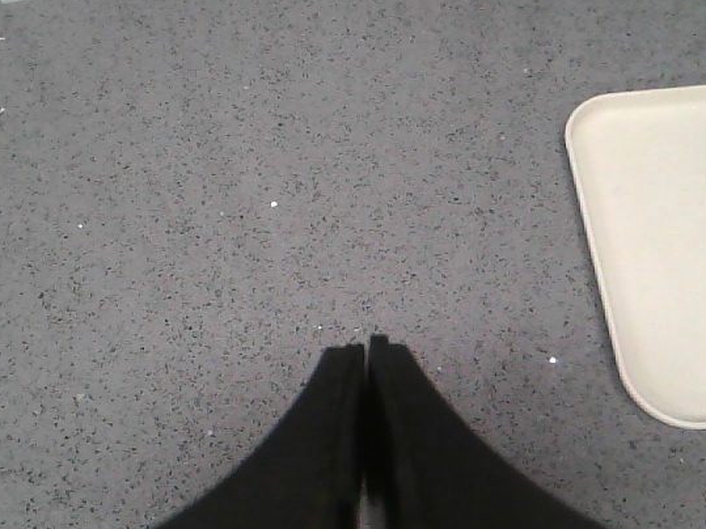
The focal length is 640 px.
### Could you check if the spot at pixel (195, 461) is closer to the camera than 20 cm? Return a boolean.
false

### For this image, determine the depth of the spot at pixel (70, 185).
45.9 cm

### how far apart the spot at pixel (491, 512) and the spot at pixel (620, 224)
36.6 cm

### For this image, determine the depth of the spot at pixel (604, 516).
33.2 cm

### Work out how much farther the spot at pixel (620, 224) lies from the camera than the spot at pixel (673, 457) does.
5.8 cm

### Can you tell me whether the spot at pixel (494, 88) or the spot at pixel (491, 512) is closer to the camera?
the spot at pixel (491, 512)

